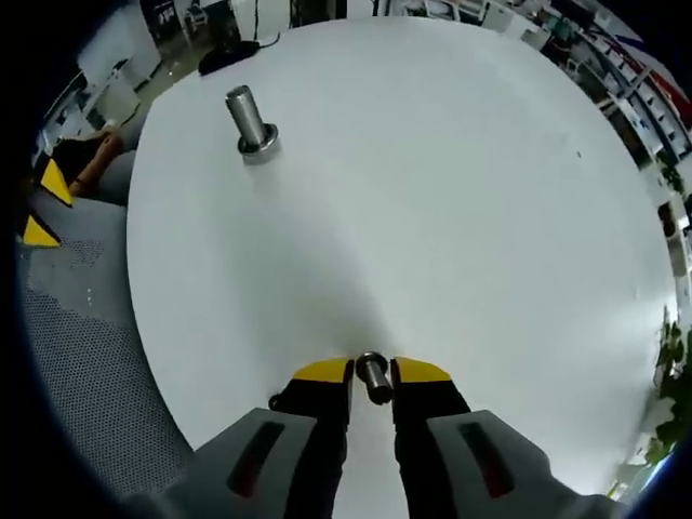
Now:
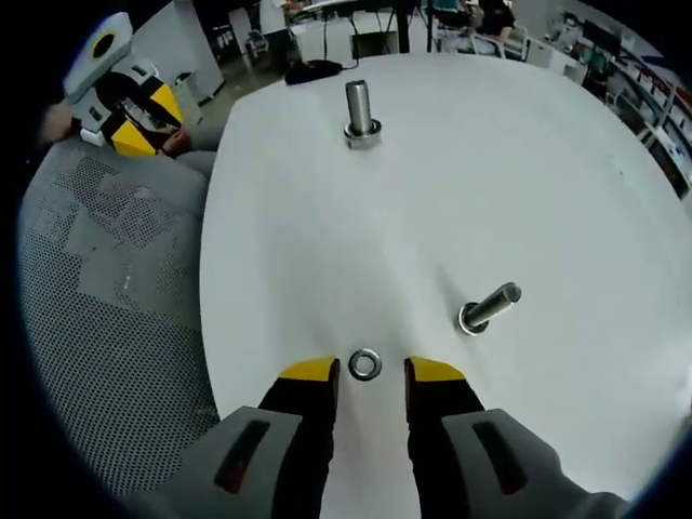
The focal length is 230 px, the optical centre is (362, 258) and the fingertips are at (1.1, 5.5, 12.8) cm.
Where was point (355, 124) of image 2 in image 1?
[246, 137]
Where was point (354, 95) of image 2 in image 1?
[238, 107]
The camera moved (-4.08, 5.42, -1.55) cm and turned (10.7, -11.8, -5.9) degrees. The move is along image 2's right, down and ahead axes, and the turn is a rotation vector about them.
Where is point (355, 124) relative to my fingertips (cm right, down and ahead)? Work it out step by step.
In image 1: (246, 137)
Lens distortion: large, but it has little effect on this depth
Corrected for the turn = (246, 137) rotated by (-10.7, 11.8, 5.9) degrees = (316, 186)
Shift in y = 186 - 124 = 62 px
Pixels from centre = 186 - 258 = -72 px
Depth = (focal length * move down - pixels from centre * move ahead) / shift = (230 * 5.42 - (-72) * (-1.55)) / 62 = (1246.6 - 111.6) / 62 = 1135 / 62 = 18.3 cm
Right of the camera ≈ -0.6 cm
Down from the camera ≈ -12.1 cm
Offset = (right, down, depth) - fingertips = (-0.6, -12.1, 18.3) - (1.1, 5.5, 12.8) = (-1.7, -17.6, 5.5) cm
If I closed now, would that point be between the fingertips? no
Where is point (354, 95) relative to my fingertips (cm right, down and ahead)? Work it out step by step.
In image 1: (238, 107)
Lens distortion: large, but it has little effect on this depth
Corrected for the turn = (238, 107) rotated by (-10.7, 11.8, 5.9) degrees = (313, 163)
Shift in y = 163 - 95 = 68 px
Pixels from centre = 163 - 258 = -95 px
Depth = (focal length * move down - pixels from centre * move ahead) / shift = (230 * 5.42 - (-95) * (-1.55)) / 68 = (1246.6 - 147.25) / 68 = 1099.35 / 68 = 16.2 cm
Right of the camera ≈ -0.7 cm
Down from the camera ≈ -14.1 cm
Offset = (right, down, depth) - fingertips = (-0.7, -14.1, 16.2) - (1.1, 5.5, 12.8) = (-1.8, -19.6, 3.4) cm
If I closed now, would that point be between the fingertips? no
